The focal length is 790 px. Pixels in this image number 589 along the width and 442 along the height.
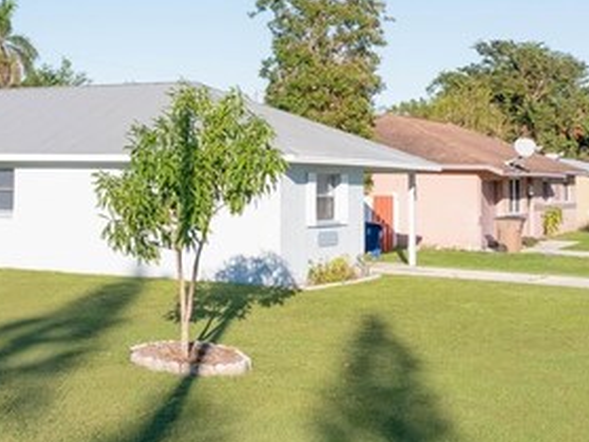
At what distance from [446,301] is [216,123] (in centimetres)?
841

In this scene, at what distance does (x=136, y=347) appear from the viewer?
10.3 m

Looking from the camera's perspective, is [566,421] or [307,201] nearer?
[566,421]

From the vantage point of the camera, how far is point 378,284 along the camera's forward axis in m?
18.8

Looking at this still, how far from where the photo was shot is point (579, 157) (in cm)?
7027

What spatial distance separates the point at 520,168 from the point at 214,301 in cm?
1887

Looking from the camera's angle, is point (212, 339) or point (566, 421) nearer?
point (566, 421)

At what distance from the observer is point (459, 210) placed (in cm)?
2874

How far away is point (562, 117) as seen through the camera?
69.2m

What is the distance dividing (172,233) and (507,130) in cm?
6189

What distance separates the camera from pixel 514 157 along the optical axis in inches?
1312

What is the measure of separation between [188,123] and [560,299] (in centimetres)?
1035

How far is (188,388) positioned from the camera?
871cm

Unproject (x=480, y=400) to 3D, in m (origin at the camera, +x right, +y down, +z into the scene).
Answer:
(1.91, 1.89, 8.93)

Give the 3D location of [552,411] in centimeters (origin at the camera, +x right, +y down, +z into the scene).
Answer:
(255, 192, 869)

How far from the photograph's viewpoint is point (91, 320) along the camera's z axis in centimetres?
1251

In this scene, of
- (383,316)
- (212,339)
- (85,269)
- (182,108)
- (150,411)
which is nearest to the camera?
(150,411)

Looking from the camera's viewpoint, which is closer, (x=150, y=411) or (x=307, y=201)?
(x=150, y=411)

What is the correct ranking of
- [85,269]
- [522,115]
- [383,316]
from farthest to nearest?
[522,115] → [85,269] → [383,316]

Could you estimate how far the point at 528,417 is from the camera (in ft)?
27.6

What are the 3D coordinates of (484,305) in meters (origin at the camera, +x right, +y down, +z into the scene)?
(3.51, 1.59, 15.98)

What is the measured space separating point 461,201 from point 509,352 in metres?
17.4

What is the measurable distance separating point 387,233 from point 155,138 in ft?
63.7
